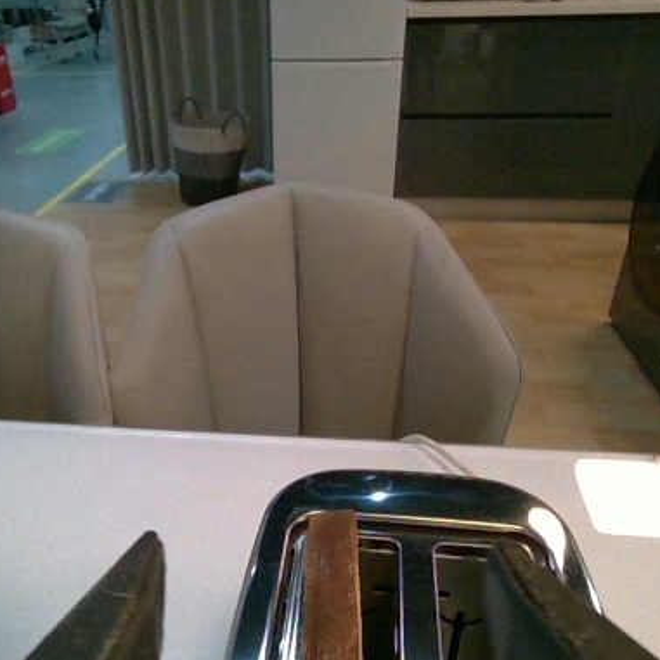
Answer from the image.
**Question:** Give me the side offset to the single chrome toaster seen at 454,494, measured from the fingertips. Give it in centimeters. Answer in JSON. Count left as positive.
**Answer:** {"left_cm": -8.7}

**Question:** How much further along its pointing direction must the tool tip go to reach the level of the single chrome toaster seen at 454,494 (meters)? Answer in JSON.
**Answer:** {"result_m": 0.203}

